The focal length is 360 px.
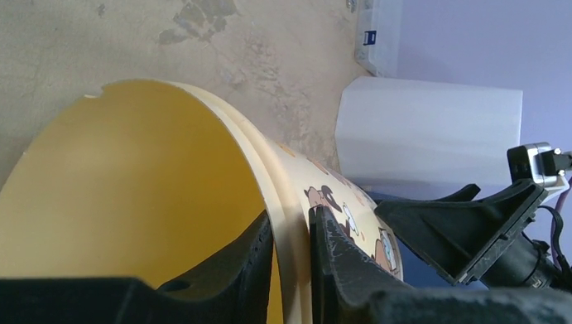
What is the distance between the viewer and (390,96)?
604 mm

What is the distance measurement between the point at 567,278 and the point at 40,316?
36.7 centimetres

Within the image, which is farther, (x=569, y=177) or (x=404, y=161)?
(x=404, y=161)

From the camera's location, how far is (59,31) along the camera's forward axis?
265mm

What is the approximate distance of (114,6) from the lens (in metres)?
0.30

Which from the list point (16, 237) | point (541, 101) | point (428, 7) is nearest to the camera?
point (16, 237)

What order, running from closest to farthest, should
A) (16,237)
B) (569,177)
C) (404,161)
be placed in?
(16,237)
(569,177)
(404,161)

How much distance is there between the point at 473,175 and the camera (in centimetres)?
54.6

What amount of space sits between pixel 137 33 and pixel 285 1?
0.24 metres

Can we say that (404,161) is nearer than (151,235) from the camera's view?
No

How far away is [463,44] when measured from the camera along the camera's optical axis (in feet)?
2.40

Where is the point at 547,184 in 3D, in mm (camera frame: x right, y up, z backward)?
(232, -20, -295)

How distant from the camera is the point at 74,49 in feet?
0.90

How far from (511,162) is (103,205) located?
1.137 ft

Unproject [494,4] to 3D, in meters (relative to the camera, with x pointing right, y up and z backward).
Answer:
(0.437, 0.330, -0.699)

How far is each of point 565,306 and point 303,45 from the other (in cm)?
53.0

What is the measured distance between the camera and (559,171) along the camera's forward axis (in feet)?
0.96

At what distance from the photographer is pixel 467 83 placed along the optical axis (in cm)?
72.0

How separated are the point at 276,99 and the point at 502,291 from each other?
1.518 feet

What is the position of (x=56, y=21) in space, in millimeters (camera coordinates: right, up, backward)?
(-163, 100, -264)

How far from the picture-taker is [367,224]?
24.3cm

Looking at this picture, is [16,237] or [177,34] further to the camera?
[177,34]

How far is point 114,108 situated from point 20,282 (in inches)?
8.02
